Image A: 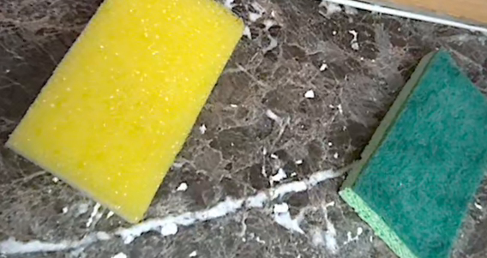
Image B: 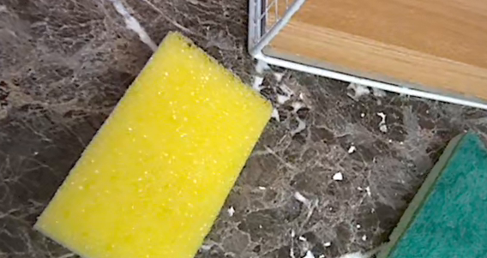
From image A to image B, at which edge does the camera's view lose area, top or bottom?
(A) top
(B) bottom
B
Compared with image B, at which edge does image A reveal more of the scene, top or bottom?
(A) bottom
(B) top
A
